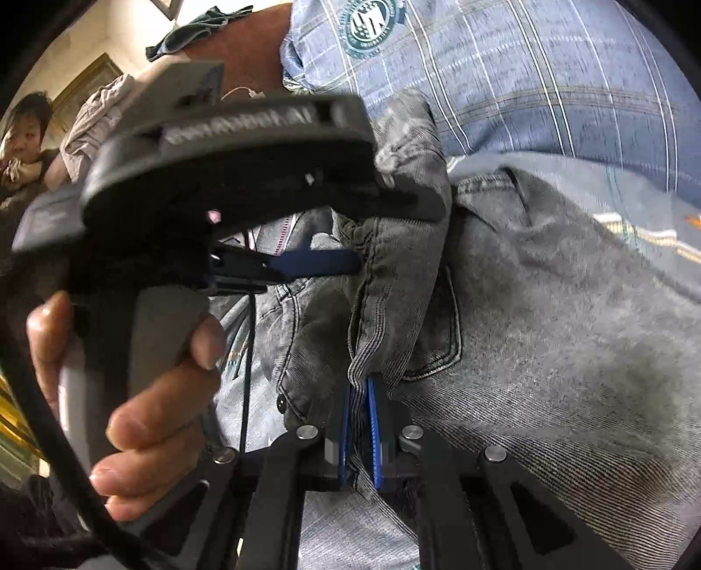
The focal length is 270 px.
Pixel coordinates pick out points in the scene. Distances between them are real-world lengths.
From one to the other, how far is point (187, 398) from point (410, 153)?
16.9 centimetres

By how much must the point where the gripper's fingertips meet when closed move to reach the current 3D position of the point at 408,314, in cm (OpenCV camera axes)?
(2.5, -3.3, 0.3)

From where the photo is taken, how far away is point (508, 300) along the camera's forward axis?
136 millimetres

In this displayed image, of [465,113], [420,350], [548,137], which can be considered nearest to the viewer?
[420,350]

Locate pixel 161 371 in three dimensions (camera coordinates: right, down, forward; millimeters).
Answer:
(-65, 21, 71)

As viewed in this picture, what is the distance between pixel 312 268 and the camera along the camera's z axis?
0.153m

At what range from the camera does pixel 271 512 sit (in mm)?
46

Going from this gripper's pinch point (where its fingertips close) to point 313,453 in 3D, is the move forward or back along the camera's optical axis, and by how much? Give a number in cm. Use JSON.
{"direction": "back", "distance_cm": 5.6}

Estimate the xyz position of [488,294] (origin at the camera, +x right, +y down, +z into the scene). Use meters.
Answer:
(0.078, -0.008, 0.143)

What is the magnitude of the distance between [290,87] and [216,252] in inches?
26.36

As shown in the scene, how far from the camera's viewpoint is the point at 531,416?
0.329ft

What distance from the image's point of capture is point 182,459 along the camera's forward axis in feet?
0.245

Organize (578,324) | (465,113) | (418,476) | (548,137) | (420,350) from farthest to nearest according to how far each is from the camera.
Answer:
1. (465,113)
2. (548,137)
3. (420,350)
4. (578,324)
5. (418,476)

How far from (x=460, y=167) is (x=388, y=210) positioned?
31.8 centimetres

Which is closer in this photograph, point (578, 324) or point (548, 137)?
point (578, 324)

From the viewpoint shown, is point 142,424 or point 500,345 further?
point 500,345

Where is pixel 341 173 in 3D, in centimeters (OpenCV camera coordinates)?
(-0.3, -3.4, 6.3)

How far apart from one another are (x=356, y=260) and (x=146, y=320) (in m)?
0.124

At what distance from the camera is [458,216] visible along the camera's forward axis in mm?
170

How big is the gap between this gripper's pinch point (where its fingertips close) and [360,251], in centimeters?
7.9

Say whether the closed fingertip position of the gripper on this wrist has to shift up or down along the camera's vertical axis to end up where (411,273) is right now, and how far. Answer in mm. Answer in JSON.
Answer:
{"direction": "up", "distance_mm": 54}

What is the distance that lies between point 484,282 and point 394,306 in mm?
62

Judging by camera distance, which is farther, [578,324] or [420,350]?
[420,350]

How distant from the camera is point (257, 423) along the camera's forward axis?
8.17 inches

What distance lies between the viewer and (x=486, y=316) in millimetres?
140

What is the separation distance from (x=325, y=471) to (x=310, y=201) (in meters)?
0.078

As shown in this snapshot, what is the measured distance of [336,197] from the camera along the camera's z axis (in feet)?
0.241
